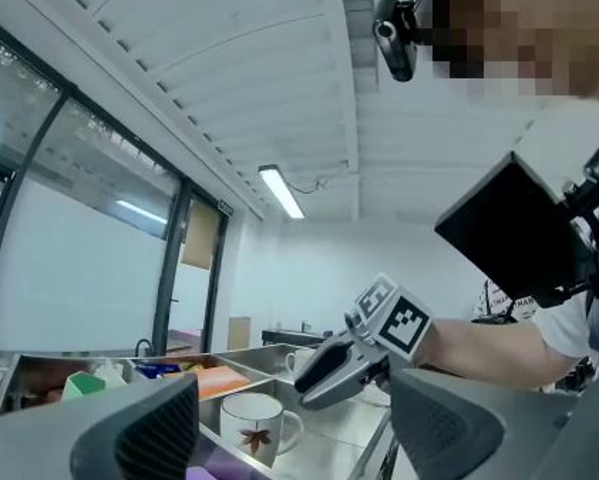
Q1. What distance is point (359, 237) from the camera at?
A1. 3.43 meters

Q2. How far into the scene is point (160, 192), counting from the camera?
A2. 2.14 meters

Q3. Has point (313, 244) got more than 2 meters of space between it and the camera? True or false?
A3. true

